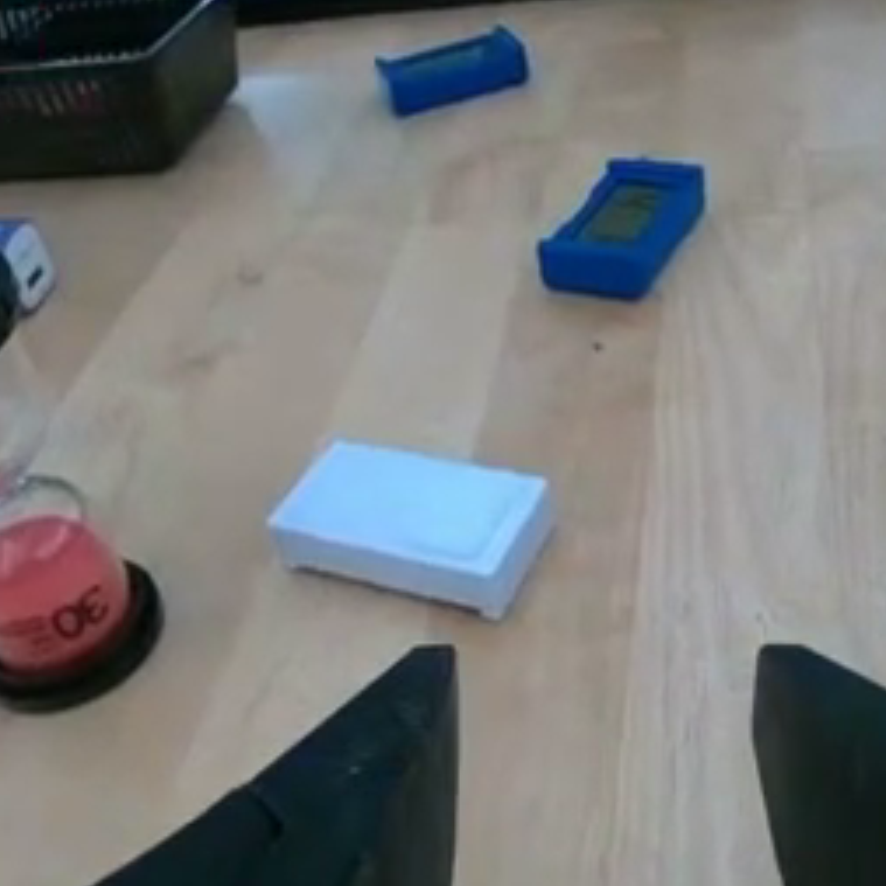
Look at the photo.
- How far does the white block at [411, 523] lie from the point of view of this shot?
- 26.6 cm.
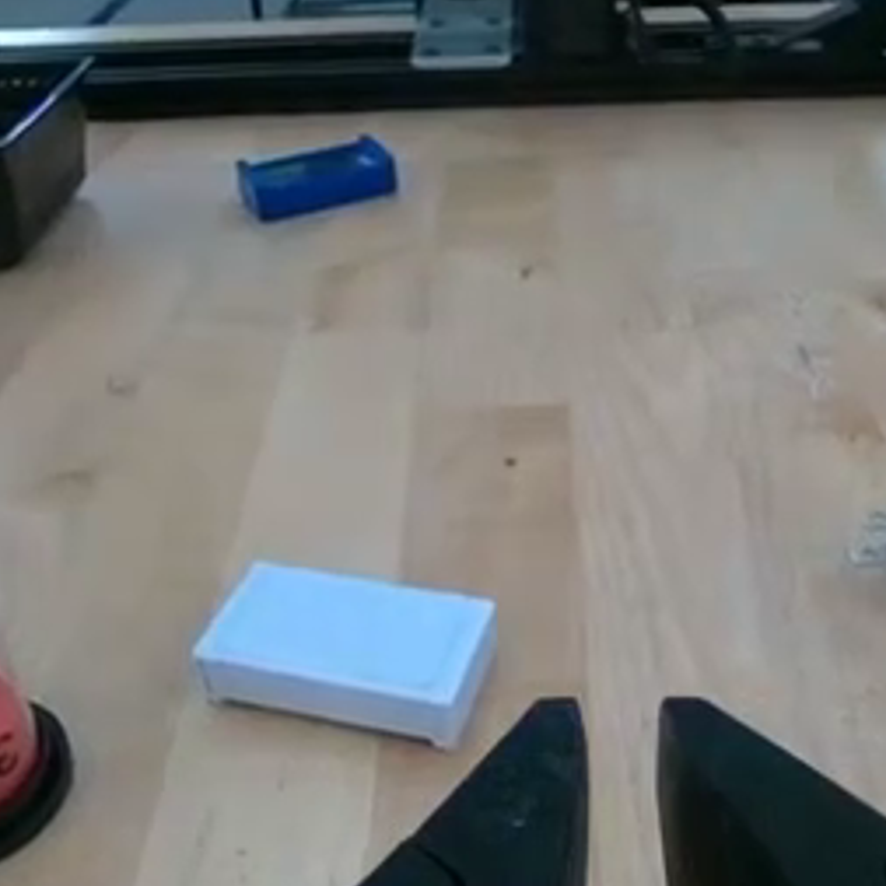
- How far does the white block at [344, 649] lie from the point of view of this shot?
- 25.0 cm.
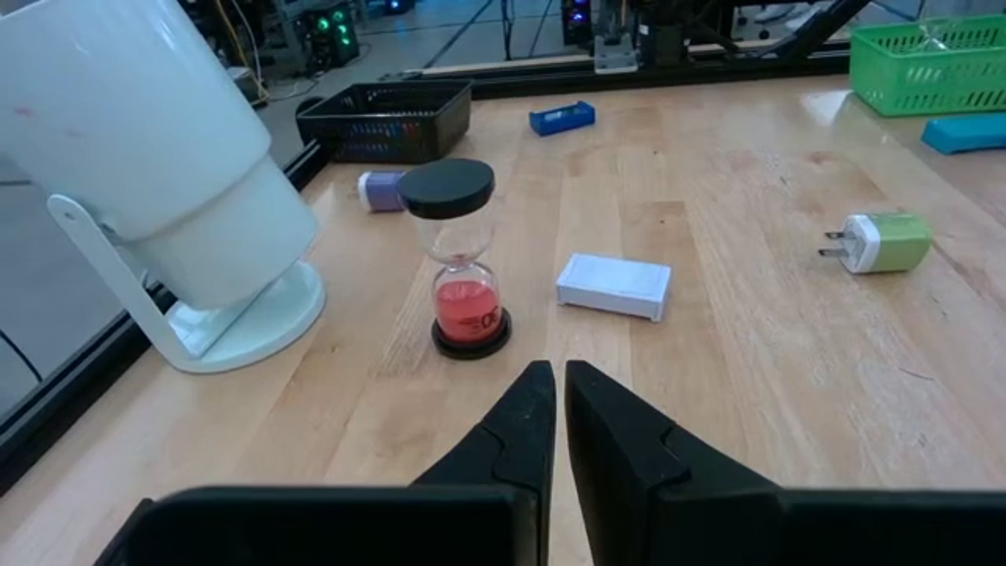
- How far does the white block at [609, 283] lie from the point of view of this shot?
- 29.1 cm.
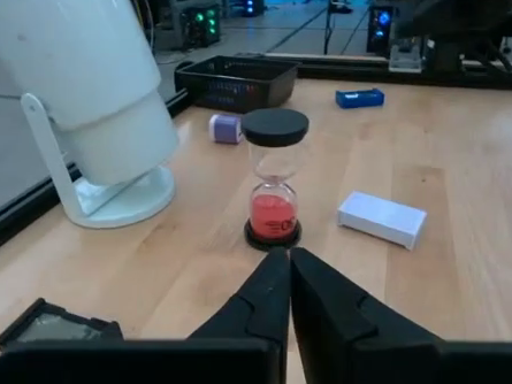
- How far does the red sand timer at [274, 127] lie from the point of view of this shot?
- 24.0 cm.
